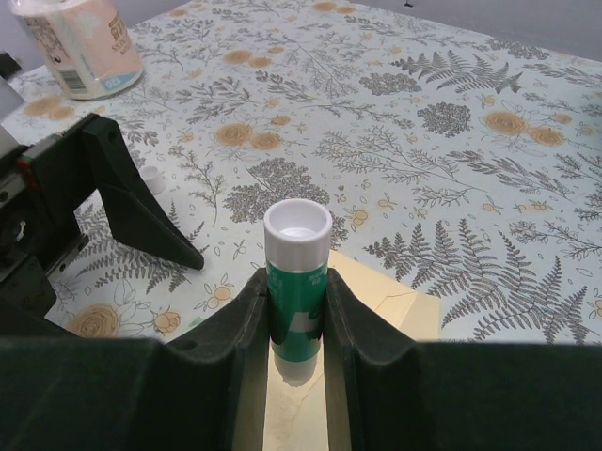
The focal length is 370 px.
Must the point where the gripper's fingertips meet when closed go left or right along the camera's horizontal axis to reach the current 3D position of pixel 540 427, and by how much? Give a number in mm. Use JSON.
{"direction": "right", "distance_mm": 20}

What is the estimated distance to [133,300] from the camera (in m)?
0.28

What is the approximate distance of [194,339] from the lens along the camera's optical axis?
7.9cm

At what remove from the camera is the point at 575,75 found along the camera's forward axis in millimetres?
429

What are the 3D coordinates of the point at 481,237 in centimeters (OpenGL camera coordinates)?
(14.4, -0.6, -29.4)

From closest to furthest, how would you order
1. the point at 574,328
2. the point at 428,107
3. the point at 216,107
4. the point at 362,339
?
the point at 362,339, the point at 574,328, the point at 428,107, the point at 216,107

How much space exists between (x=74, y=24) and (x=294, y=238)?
1.502 ft

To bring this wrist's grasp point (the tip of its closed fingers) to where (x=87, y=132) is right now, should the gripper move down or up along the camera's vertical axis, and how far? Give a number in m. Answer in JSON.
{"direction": "up", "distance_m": 0.078}

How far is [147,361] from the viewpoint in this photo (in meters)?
0.04

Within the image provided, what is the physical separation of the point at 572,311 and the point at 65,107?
1.899 ft

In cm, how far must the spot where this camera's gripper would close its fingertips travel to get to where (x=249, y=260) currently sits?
15.4

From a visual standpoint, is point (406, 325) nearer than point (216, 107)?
Yes

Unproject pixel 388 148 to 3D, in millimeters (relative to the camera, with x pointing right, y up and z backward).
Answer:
(88, 81, -371)

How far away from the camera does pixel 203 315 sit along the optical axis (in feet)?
0.89

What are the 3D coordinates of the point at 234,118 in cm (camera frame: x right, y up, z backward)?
(-7.7, 12.8, -42.5)

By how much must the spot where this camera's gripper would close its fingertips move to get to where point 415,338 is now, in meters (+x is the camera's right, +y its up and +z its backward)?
(0.078, -0.054, -0.098)

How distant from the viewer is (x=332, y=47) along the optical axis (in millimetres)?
517

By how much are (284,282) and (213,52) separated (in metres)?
0.52

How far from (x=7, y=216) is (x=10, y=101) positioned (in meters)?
0.07

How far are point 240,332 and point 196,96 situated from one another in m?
0.44

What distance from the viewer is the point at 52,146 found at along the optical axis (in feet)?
0.68

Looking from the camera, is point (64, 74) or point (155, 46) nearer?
point (64, 74)

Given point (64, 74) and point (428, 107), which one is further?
point (64, 74)

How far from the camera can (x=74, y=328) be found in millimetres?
271

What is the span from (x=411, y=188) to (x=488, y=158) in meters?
0.09

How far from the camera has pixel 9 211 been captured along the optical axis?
0.21 metres

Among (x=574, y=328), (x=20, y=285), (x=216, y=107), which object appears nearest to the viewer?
(x=20, y=285)
